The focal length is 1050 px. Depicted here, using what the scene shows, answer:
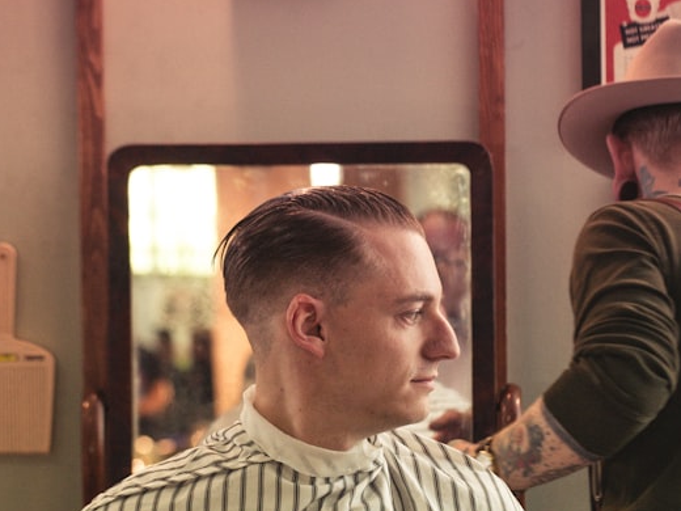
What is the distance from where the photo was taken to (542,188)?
9.15 ft

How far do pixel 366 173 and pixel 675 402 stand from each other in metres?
1.18

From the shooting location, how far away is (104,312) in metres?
2.65

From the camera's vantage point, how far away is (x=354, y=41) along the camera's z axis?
2769 millimetres

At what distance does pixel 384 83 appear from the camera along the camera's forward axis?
2.77 meters

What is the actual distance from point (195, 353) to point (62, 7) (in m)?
0.97

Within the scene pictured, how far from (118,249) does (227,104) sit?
0.48 metres

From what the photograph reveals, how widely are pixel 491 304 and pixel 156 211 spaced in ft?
2.86

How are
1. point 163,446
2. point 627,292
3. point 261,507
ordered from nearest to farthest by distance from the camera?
point 261,507 < point 627,292 < point 163,446

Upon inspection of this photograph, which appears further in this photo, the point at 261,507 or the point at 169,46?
the point at 169,46

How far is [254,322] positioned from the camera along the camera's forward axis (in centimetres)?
136

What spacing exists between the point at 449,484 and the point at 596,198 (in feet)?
5.02

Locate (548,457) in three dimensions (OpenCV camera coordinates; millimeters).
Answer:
(333, 325, 1682)

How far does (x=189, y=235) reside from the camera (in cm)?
262

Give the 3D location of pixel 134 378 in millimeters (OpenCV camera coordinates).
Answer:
(-516, 307, 2594)

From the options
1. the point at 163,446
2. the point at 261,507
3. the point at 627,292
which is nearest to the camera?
the point at 261,507

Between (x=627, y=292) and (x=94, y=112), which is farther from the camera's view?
(x=94, y=112)

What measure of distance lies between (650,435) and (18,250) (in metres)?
1.73

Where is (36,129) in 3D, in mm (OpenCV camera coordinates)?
(-797, -330, 2729)

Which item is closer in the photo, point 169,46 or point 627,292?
point 627,292

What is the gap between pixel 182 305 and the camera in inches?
103

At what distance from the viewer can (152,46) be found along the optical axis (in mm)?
2729

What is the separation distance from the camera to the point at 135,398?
259cm
